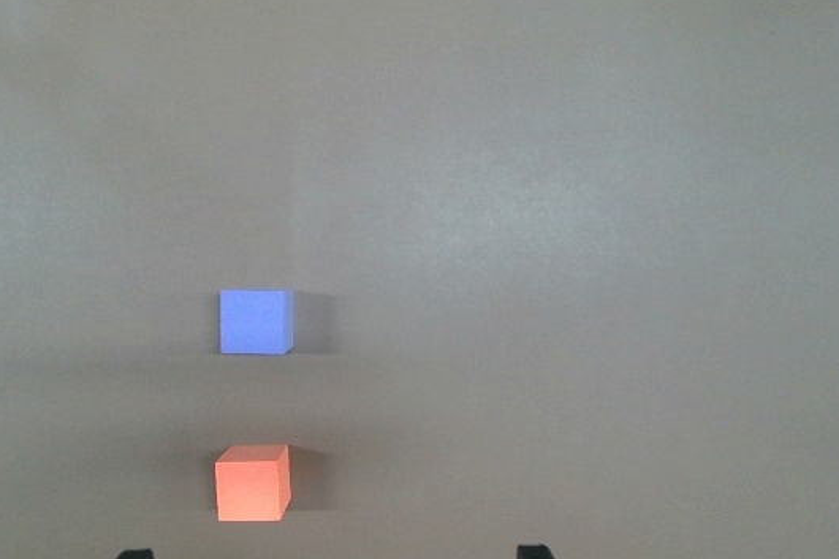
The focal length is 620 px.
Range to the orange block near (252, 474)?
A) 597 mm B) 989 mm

A)

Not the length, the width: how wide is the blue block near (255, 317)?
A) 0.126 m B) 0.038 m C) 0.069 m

C)

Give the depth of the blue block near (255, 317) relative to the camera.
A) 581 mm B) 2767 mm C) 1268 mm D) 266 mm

A)

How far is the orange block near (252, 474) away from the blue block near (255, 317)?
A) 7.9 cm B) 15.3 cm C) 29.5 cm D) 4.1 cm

B)

